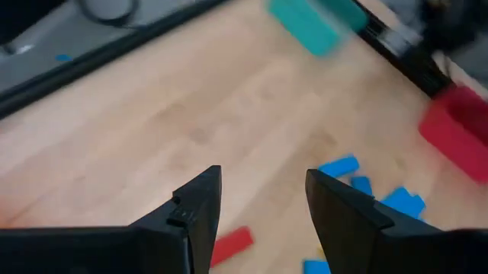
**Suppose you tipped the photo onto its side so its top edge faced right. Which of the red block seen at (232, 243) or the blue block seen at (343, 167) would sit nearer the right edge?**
The blue block.

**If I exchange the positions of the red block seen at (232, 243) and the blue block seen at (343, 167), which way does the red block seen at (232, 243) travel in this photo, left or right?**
Right.

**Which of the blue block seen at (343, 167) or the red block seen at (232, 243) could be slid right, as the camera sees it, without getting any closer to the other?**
The blue block.

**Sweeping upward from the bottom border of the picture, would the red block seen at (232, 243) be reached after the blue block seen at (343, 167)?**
No.

